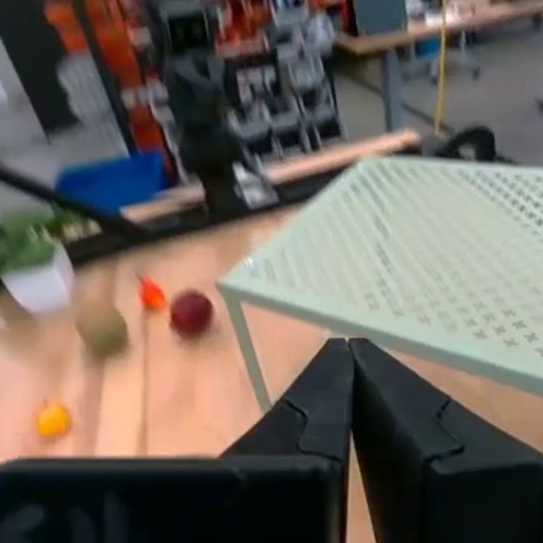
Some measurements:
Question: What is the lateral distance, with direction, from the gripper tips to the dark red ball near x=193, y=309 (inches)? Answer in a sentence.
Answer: Lining my fingers up with the dark red ball near x=193, y=309 takes a sideways move of 4.9 in to the left.

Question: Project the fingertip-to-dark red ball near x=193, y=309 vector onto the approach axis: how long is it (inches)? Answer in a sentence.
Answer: The along-axis distance from the fingertips to the dark red ball near x=193, y=309 works out to 15.3 in.

